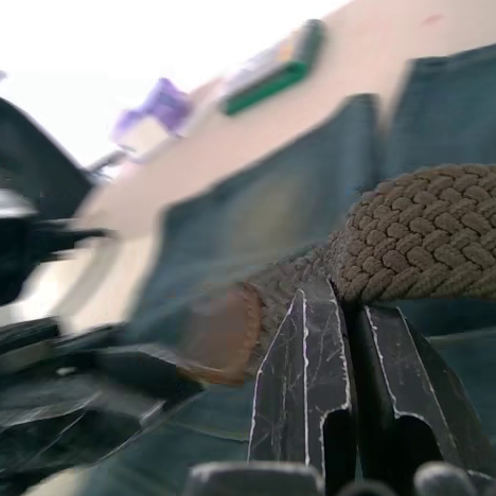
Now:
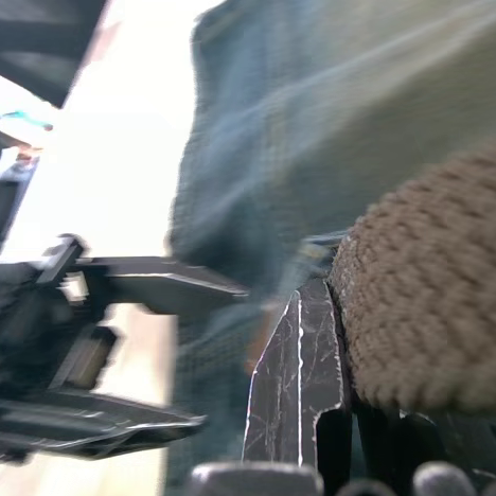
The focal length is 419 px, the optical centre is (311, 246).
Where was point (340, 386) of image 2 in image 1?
on the gripper
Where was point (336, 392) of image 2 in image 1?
on the gripper
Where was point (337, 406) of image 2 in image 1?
on the gripper
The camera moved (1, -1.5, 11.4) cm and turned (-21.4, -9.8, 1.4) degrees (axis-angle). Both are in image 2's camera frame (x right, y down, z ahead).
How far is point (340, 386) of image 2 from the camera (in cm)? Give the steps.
Same point in image 1: it moves with the camera, so can't triangulate
Depth ≈ 6.0 cm
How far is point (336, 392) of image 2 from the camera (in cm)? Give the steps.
Same point in image 1: it moves with the camera, so can't triangulate
Depth ≈ 6.0 cm
